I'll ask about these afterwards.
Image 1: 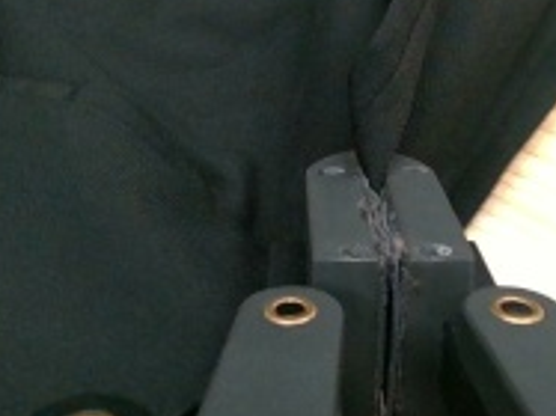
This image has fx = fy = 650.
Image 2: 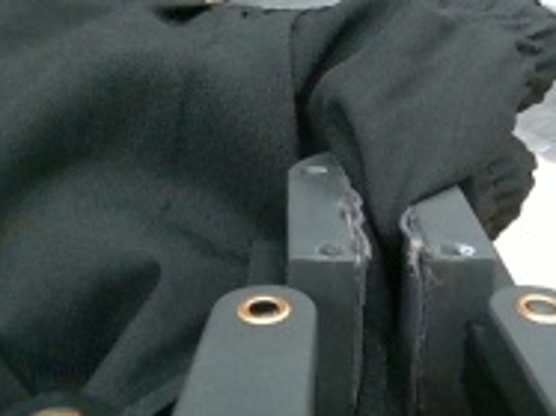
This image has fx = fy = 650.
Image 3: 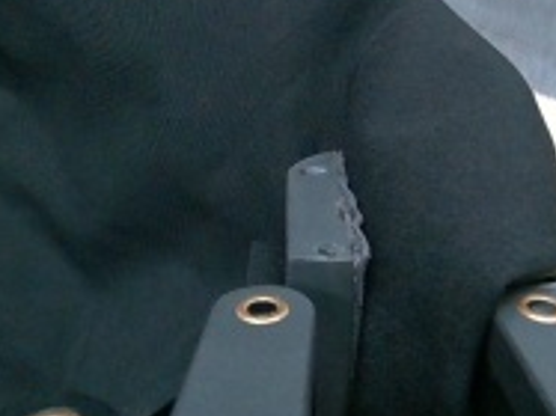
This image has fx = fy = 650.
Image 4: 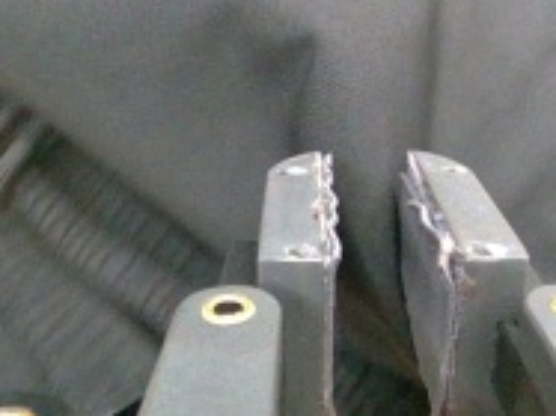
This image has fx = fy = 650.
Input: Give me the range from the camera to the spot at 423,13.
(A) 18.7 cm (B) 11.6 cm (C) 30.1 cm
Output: A
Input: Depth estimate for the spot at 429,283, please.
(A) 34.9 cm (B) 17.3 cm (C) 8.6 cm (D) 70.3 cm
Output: C
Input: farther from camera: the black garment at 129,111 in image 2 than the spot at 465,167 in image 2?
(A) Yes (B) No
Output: A
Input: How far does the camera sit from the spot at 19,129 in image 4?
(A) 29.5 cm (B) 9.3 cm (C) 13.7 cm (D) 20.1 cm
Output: D
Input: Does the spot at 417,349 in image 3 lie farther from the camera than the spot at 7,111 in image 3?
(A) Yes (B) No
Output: B
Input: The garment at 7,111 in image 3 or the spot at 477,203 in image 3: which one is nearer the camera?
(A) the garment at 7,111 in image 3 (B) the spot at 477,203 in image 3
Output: B
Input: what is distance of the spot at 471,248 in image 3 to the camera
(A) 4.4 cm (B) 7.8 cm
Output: B
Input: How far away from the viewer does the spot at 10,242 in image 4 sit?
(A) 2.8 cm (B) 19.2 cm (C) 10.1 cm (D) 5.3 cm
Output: B
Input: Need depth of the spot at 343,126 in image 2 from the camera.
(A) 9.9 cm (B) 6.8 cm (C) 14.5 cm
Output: A
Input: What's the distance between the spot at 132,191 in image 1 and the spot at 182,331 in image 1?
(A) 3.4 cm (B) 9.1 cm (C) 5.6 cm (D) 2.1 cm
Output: A
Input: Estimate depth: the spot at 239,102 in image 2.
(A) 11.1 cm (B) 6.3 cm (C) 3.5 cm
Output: A
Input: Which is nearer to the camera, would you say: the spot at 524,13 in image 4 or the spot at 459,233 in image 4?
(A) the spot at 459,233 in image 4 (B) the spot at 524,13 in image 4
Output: A
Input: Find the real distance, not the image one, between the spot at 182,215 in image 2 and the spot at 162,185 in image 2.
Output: 0.8 cm.
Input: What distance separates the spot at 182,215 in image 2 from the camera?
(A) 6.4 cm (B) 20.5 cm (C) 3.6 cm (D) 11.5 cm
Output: D
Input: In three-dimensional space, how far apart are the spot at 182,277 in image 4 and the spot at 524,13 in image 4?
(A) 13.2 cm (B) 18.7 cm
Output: A
